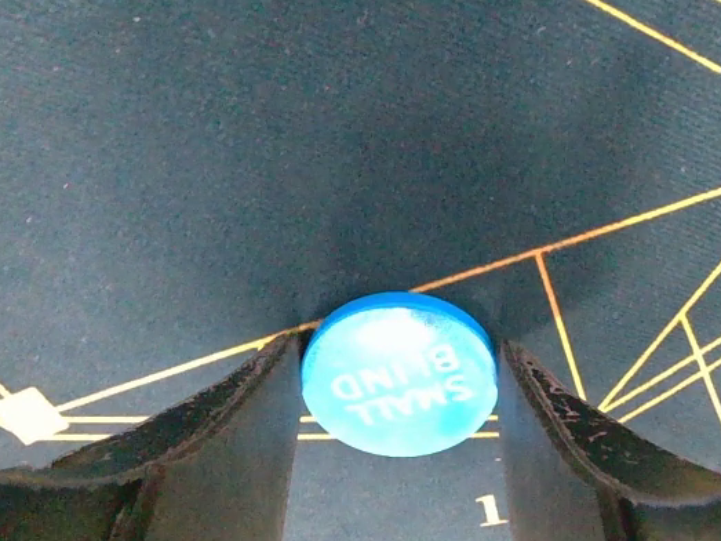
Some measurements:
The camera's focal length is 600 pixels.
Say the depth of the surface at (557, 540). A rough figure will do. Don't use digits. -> Eight centimetres
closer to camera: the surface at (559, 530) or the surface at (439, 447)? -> The surface at (559, 530)
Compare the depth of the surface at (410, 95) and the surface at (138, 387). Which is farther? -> The surface at (138, 387)
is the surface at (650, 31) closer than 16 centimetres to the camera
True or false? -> True
